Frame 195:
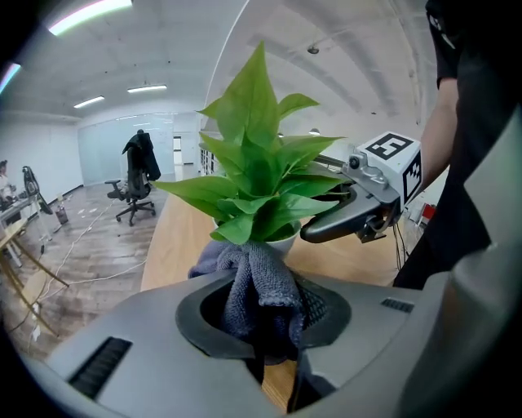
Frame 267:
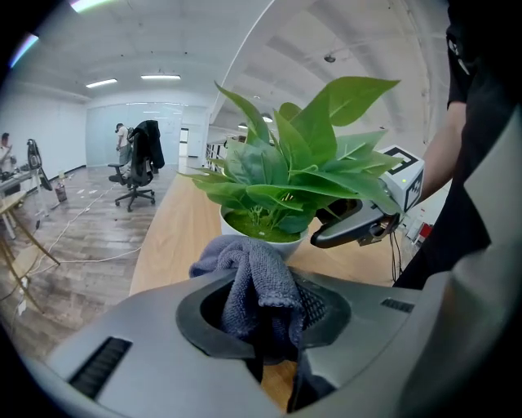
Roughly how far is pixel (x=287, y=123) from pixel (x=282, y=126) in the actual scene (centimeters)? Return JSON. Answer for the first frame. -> {"result_cm": 35}
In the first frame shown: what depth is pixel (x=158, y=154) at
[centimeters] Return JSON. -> {"result_cm": 352}
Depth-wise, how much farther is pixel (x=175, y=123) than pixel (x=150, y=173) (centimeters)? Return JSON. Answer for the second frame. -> {"result_cm": 202}
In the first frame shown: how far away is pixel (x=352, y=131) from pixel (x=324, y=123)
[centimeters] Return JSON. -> {"result_cm": 143}
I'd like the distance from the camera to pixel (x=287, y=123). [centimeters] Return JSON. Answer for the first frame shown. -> {"result_cm": 605}
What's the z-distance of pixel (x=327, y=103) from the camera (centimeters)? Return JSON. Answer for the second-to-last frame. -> {"result_cm": 387}
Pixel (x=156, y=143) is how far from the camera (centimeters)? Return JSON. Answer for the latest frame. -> {"result_cm": 121}
